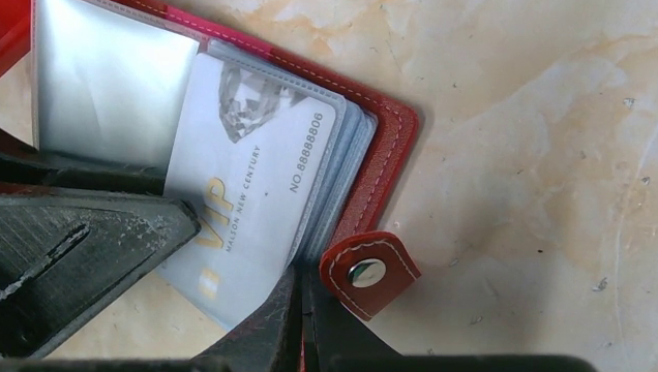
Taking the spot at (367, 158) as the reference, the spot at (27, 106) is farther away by 11 cm.
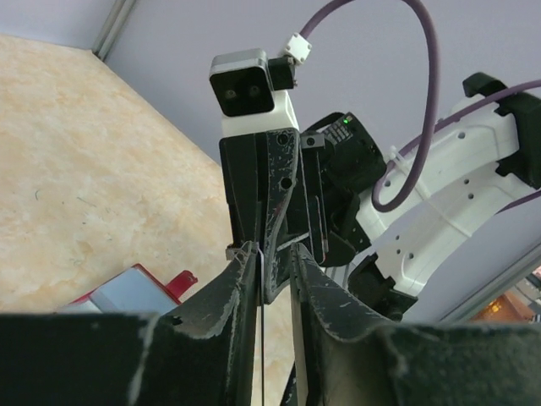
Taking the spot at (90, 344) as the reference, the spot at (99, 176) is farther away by 48 cm.
